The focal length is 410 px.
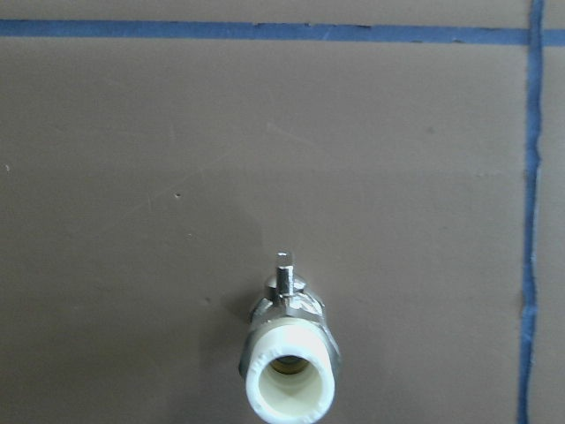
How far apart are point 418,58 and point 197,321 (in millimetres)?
205

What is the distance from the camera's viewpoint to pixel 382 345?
9.84 inches

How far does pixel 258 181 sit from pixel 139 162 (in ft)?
0.232

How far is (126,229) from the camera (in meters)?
0.245

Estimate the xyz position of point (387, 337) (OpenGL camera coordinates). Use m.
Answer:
(0.063, -0.075, -0.250)

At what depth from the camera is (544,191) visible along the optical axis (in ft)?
0.809

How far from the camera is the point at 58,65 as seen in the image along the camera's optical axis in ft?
0.787

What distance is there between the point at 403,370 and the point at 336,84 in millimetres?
177

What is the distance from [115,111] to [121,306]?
0.116 m

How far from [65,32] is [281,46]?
12.6 cm

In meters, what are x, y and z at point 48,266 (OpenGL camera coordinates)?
(-0.140, -0.031, -0.245)

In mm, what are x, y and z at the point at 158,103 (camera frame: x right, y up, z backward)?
(-73, 65, -242)

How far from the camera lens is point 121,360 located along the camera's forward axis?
0.249m

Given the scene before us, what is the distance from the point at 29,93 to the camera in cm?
24.0

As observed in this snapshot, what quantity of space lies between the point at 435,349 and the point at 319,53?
0.191 meters

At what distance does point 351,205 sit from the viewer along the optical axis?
0.246 meters

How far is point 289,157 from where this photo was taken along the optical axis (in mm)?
244

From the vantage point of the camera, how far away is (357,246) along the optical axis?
247mm
